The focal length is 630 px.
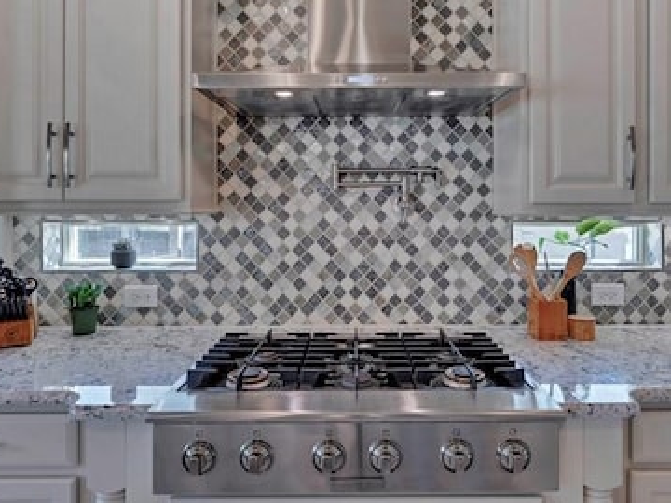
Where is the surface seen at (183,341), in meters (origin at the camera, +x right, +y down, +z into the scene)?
(-0.50, 0.30, 2.15)

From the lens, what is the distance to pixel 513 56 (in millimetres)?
1962

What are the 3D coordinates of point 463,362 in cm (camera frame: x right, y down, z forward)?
(35, 30, 174)

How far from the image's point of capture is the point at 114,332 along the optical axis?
228 centimetres

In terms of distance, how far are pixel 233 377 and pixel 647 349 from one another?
126 centimetres

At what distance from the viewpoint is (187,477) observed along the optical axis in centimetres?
150

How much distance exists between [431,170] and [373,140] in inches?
9.3

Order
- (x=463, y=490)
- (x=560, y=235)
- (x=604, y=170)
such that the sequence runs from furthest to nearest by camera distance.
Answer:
1. (x=560, y=235)
2. (x=604, y=170)
3. (x=463, y=490)

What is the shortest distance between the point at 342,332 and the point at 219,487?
2.73 feet

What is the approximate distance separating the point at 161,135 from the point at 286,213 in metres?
0.56

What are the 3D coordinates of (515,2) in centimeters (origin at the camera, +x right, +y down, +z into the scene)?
(57, -79, 191)

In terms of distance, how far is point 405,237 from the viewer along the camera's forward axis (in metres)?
2.29

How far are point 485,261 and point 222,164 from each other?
40.1 inches

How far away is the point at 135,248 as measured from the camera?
2314 millimetres

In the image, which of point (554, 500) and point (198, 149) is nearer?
point (554, 500)

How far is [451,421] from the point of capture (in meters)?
1.47

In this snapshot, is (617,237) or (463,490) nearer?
(463,490)

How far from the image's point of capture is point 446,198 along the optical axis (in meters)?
2.28

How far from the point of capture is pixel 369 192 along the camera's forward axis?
2.28 m

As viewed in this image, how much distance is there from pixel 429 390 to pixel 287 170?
40.5 inches

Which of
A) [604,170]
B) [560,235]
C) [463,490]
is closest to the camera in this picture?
[463,490]

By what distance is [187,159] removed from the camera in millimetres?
1919

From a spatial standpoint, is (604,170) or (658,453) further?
(604,170)
